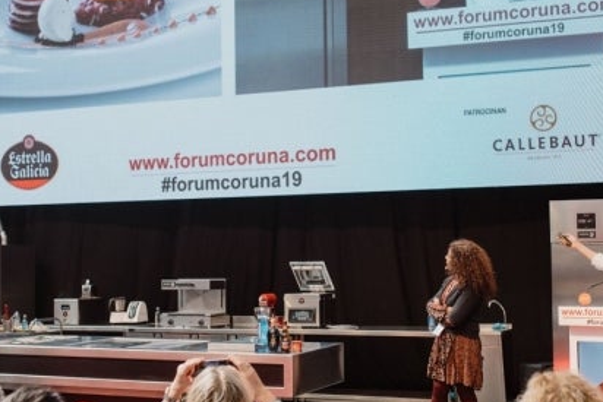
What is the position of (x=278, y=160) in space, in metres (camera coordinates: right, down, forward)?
(-0.17, -0.30, 6.83)

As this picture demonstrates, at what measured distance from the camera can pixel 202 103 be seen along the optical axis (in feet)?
23.4

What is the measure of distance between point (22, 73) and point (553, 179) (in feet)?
14.5

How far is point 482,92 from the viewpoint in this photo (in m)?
6.28

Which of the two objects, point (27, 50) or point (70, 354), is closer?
point (70, 354)

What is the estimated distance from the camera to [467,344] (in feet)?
16.8

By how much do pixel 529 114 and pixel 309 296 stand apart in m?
2.02

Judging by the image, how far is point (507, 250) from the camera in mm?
6981

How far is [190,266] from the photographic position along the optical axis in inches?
312

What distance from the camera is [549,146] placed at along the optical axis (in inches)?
241

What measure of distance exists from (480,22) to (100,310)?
402 cm

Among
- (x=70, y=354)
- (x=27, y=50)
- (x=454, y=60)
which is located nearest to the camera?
(x=70, y=354)

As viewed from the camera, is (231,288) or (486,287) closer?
(486,287)

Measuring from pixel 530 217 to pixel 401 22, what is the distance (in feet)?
5.64

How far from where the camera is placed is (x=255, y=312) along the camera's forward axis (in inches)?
291

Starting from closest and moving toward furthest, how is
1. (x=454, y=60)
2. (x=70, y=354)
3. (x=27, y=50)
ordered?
(x=70, y=354), (x=454, y=60), (x=27, y=50)

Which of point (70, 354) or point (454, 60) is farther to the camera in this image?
point (454, 60)

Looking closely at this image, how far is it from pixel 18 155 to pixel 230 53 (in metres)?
2.09

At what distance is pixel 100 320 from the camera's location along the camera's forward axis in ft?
26.3

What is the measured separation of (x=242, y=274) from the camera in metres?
7.77

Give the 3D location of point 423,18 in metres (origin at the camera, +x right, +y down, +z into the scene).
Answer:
(0.85, -1.27, 6.49)

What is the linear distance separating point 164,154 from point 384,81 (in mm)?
1839

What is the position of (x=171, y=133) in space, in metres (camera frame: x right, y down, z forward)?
(-1.00, -0.52, 7.22)
